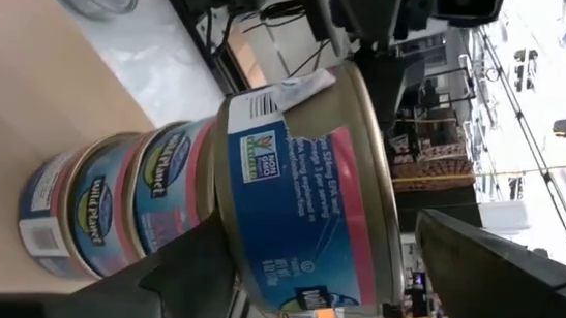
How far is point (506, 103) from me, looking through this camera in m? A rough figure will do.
4.4 m.
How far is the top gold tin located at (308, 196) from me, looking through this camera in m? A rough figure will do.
0.1 m.
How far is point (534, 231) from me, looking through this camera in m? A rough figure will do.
4.1 m.
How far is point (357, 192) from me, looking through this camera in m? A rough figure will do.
0.1 m.
